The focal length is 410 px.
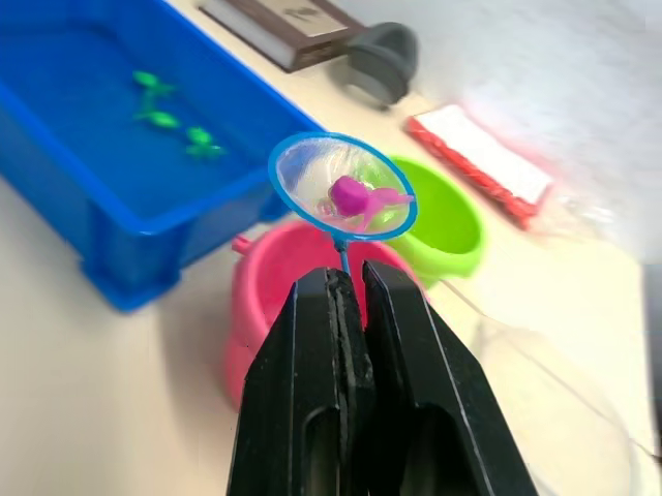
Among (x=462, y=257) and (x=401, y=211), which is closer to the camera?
(x=401, y=211)

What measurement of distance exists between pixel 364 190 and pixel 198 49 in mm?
273

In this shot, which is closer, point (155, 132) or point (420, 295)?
point (420, 295)

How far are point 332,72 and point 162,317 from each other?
48.7 centimetres

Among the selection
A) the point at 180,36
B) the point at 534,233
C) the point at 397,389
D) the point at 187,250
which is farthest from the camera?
the point at 534,233

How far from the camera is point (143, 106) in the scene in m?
0.35

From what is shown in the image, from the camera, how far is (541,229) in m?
0.56

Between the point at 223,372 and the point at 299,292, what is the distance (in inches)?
7.62

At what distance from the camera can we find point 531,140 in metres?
0.68

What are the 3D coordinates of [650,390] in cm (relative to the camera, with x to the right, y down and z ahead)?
(35.1, 15.9, 43.3)

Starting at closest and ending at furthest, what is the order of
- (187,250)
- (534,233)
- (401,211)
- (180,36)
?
(401,211) < (187,250) < (180,36) < (534,233)

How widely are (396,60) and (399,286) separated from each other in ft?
1.84

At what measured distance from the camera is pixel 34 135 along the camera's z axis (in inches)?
8.20

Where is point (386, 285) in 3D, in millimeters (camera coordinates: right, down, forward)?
(11, 8, 76)

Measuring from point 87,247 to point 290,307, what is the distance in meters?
0.21

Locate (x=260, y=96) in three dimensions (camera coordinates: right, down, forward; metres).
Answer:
(-0.060, -0.130, 0.354)

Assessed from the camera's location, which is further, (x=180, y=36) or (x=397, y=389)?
(x=180, y=36)

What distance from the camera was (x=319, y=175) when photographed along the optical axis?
0.618 feet

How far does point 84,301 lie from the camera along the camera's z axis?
236mm

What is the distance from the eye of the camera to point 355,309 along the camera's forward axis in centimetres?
7.3

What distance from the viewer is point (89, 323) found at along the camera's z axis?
230mm

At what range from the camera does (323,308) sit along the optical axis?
70 mm

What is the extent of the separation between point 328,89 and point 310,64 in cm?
5.8
